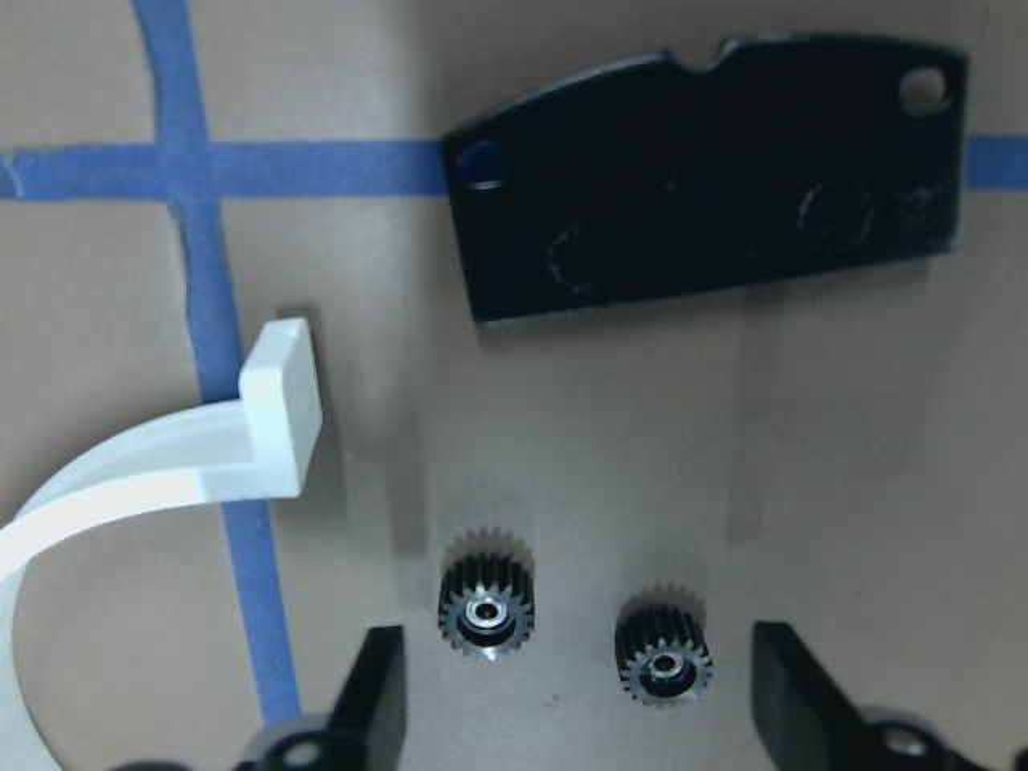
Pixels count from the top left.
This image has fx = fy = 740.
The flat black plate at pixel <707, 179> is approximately 1.5in in width.
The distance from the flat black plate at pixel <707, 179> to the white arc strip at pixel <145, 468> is 4.5in.
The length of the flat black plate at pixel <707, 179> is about 3.5in.
